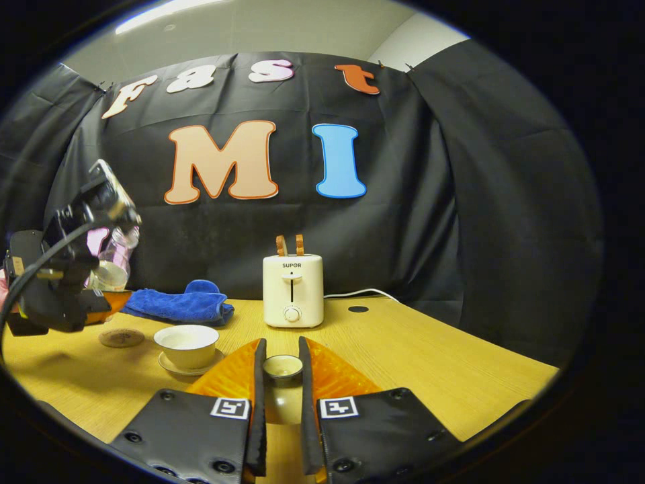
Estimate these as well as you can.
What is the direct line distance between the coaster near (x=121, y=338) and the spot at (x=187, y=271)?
About 42.4 centimeters.
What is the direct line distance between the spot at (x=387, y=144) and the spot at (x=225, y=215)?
About 65.8 centimeters.
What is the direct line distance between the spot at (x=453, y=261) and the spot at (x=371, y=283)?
About 31.0 centimeters.
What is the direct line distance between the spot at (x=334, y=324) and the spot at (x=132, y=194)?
About 84.3 centimeters.
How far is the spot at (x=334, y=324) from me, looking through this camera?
The spot at (x=334, y=324) sits about 46.2 centimeters away.
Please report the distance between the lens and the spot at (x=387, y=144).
Looks like 72.6 centimeters.
